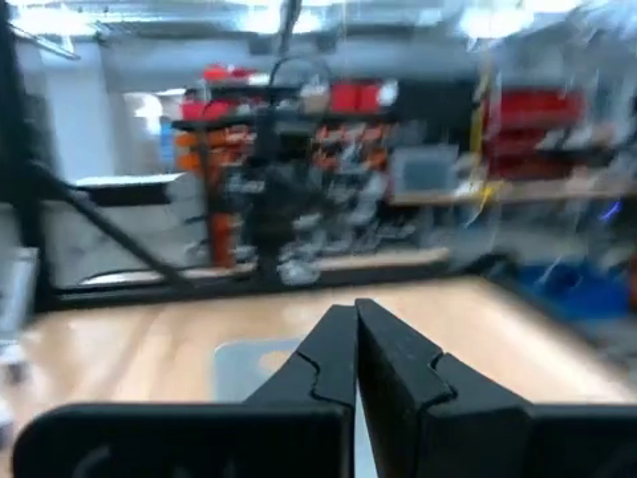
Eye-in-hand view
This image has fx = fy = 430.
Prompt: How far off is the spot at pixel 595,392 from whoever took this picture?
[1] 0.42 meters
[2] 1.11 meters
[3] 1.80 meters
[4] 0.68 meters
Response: 1

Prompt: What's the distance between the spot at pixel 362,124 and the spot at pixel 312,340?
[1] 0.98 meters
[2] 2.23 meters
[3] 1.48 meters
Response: 2

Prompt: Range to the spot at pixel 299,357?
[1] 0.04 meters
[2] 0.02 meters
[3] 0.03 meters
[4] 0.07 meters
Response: 4

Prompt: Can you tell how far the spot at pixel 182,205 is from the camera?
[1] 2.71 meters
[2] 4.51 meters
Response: 1

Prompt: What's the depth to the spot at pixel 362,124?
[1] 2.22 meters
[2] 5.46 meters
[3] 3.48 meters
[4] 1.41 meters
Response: 1

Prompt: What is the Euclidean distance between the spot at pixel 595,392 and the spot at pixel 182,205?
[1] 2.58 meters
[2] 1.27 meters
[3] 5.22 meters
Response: 1

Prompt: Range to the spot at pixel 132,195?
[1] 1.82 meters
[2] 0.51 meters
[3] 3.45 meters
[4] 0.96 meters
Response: 3

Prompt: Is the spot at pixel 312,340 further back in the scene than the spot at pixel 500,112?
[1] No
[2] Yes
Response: 1

